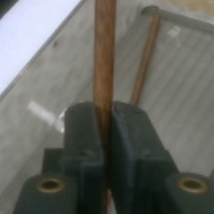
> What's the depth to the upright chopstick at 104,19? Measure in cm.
approx. 8.2 centimetres
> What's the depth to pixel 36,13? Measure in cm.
approx. 39.5 centimetres
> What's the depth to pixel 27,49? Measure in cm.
approx. 37.0 centimetres
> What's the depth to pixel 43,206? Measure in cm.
approx. 6.2 centimetres
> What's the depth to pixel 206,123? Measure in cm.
approx. 27.7 centimetres
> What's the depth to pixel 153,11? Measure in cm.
approx. 34.7 centimetres
